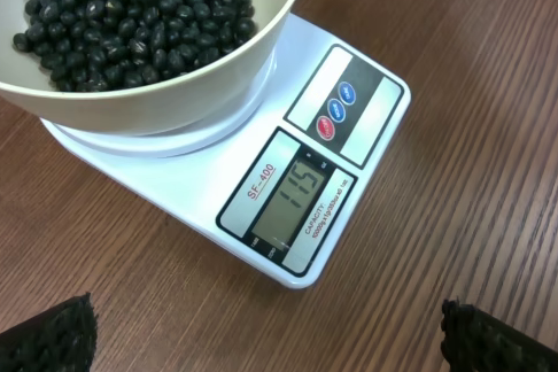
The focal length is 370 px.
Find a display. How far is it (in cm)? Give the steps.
Location: (278, 223)
Edge pixels: (267, 242), (312, 167)
Span in pixels = sqrt((312 - 267)^2 + (242 - 167)^2) = 87 px
Physical span ≈ 5.0 cm
Distance = focal length * physical span / span in pixels = 370 * 5.0 / 87 = 21.3 cm
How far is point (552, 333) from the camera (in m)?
0.217
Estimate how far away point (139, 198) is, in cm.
22.0
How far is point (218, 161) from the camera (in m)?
0.208
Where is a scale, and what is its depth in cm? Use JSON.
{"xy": [260, 173], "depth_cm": 20.8}
